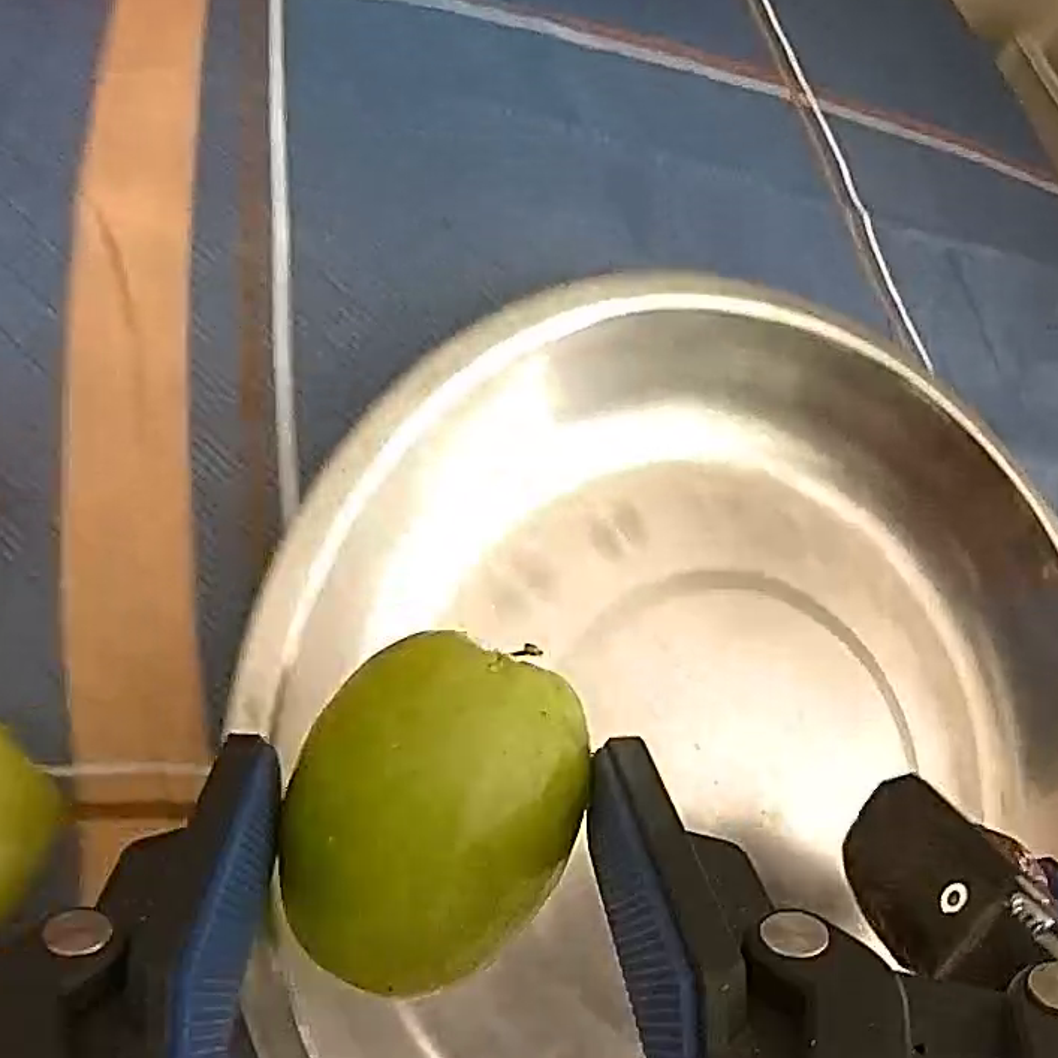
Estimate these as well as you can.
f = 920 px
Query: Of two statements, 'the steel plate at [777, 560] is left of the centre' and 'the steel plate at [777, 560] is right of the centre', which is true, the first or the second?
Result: The second
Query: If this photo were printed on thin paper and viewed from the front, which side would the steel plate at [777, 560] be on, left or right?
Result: Right
